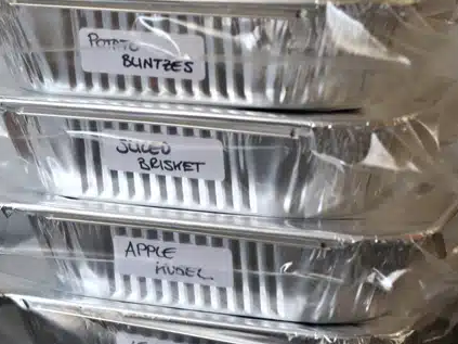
What's the range from the camera to the white paper card at x=143, y=53, in centimeters? Round it. Answer in a sentence. From where the picture was taken, the white paper card at x=143, y=53 is about 103 cm away.
Tell me the distance between the white paper card at x=143, y=53 and the foil baking tray at x=230, y=26. (Unit: centimeters) Round it. Answer in a sentence. The distance of the white paper card at x=143, y=53 from the foil baking tray at x=230, y=26 is about 6 cm.
How far back from the lens is pixel x=171, y=118, in centimeters? Round it. Tell me briefly. Pixel x=171, y=118 appears at a camera distance of 103 cm.
